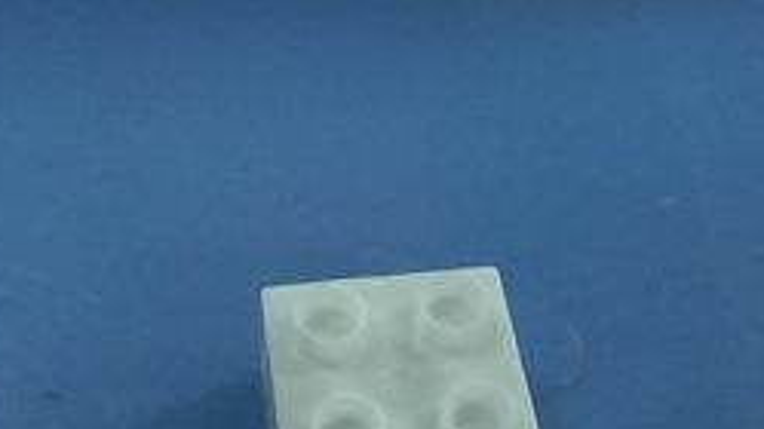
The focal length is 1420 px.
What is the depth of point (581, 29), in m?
0.251
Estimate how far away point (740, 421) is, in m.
0.200
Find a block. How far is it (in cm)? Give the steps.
Pixel: (403, 421)
Edges: (273, 424), (530, 399)
Span in pixels = sqrt((530 - 273)^2 + (424 - 399)^2) = 258 px
Actual span: about 3.2 cm
Distance = focal length * actual span / span in pixels = 1420 * 3.2 / 258 = 17.6 cm
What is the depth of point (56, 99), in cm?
23.3
